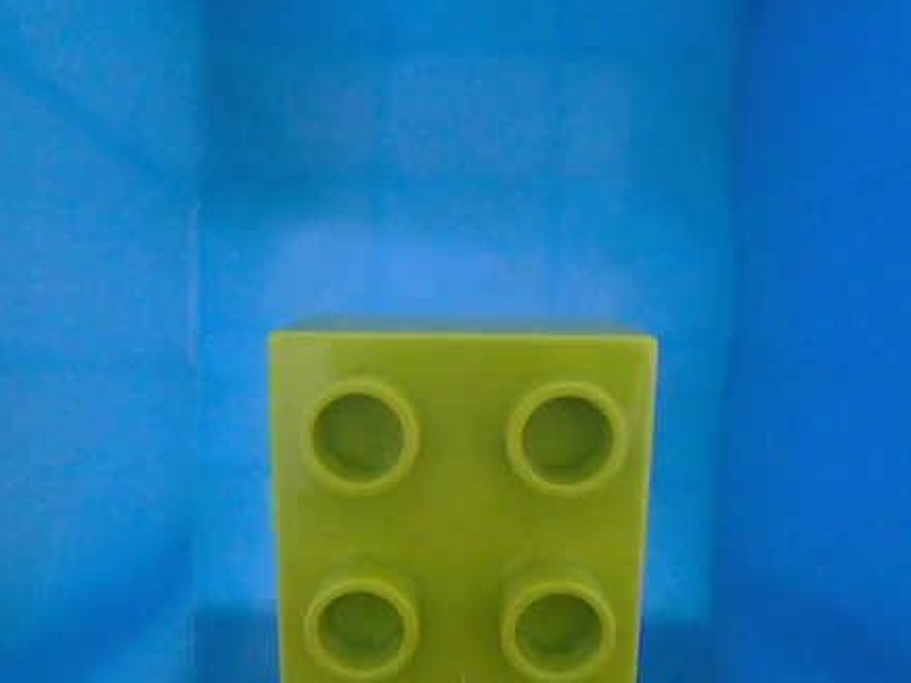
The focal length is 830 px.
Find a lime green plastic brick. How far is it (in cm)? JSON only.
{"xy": [461, 474], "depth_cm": 6.5}
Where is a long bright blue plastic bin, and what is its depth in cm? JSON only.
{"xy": [107, 153], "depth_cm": 13.4}
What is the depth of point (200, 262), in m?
0.188
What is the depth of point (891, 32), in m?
0.132
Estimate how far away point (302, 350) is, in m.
0.063
